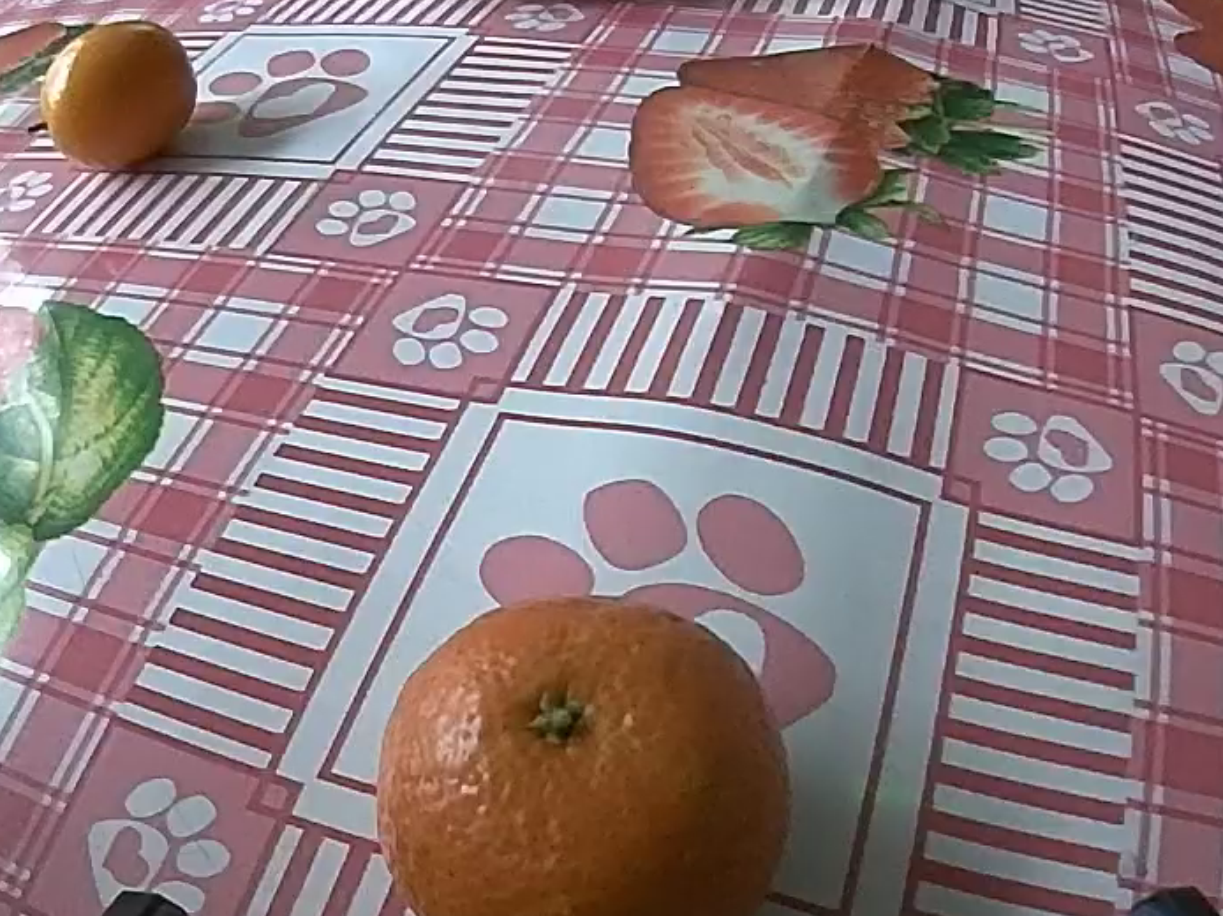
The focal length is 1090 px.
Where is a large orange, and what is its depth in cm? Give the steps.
Location: (577, 765)
Endpoints: (379, 780), (787, 815)
Size in the image = sqrt((787 - 379)^2 + (815 - 780)^2) = 409 px
Physical size: about 3.7 cm
Distance from the camera = focal length * physical size / size in the image = 1090 * 3.7 / 409 = 9.9 cm
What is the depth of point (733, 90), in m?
0.214
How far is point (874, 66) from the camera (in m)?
0.221
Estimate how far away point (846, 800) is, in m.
0.122
